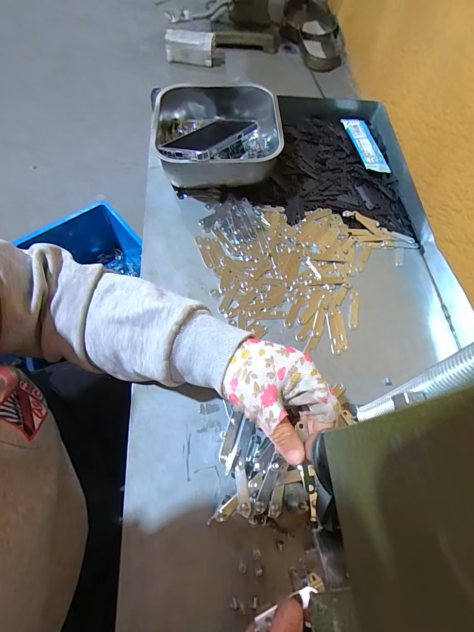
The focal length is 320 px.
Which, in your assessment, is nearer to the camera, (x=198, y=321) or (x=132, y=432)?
(x=198, y=321)

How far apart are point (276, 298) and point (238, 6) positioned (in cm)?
229.1

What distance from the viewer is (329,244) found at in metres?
0.449

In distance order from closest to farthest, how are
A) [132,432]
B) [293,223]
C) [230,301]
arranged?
[132,432] < [230,301] < [293,223]

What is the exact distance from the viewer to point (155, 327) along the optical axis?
28.5 cm

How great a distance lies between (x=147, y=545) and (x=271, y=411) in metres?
0.168

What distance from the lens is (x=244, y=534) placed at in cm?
29.0

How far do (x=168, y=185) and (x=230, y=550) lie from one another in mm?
452

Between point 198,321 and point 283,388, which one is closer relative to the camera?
point 283,388

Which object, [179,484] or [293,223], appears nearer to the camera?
[179,484]

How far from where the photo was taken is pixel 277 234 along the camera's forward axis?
0.448m

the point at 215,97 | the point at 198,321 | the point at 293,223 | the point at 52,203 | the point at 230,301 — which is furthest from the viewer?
the point at 52,203

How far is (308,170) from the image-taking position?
49.9 cm

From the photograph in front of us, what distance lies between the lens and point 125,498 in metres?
0.295

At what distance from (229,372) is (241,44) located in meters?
2.381

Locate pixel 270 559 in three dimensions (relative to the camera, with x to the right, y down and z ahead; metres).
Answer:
(0.030, 0.218, 0.287)

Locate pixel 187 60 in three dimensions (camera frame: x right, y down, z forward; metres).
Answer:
(-0.295, -1.520, 1.902)

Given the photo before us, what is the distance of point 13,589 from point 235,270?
0.351 m

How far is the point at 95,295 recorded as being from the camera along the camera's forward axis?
306 mm

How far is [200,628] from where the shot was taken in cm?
26.1

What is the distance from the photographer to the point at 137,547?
0.915 ft

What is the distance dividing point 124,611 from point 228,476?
128 mm

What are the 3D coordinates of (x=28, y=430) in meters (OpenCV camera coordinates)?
(-0.183, 0.100, 0.280)
